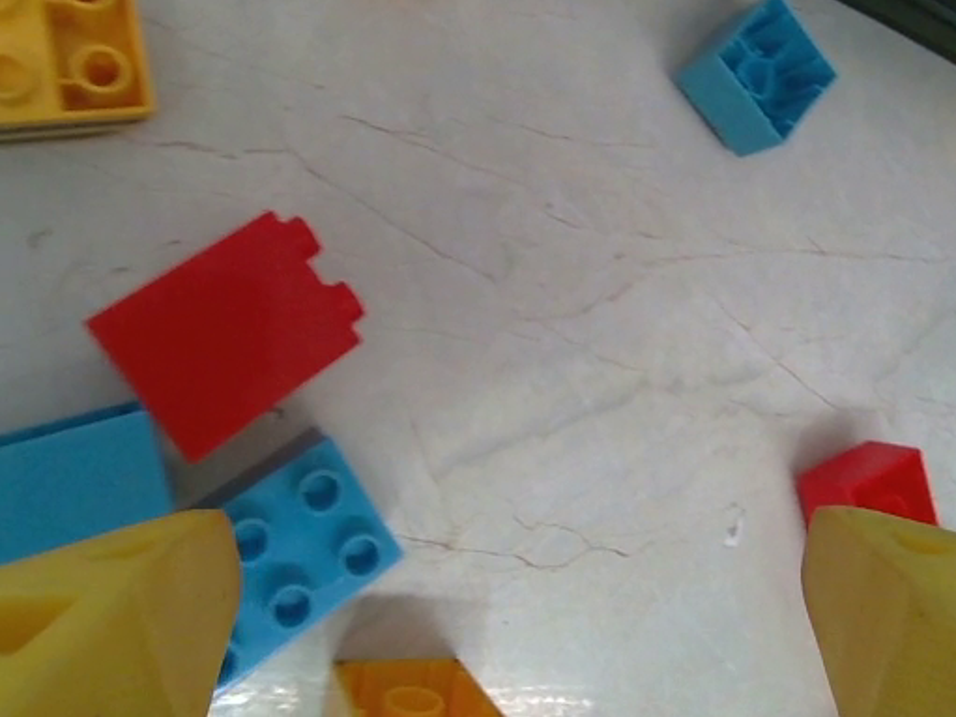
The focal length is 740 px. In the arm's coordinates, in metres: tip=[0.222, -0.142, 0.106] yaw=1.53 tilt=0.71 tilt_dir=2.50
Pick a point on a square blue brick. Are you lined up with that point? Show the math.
Square blue brick: at (309, 540)
Going straight down, the gripper lands at: (349, 462)
Offset right in the image ≈ -0.012 m
Offset up in the image ≈ -0.013 m
Image right, in the arm's axes = (cos(yaw), sin(yaw)) = (cos(1.53), sin(1.53)) = (0.041, 0.999)
Image up, in the arm's axes = (-sin(yaw), cos(yaw)) = (-0.999, 0.041)
Move = offset right × image right + offset up × image up = -0.012 × (0.041, 0.999) + (-0.013) × (-0.999, 0.041) = (0.012, -0.013) m
Target = tip + move = (0.222, -0.142) + (0.012, -0.013) = (0.234, -0.155) m
Length of the move = √(0.012² + (-0.013)²) = 0.018 m
Lined up (within 0.02 m)? 0.018 < 0.02, so yes
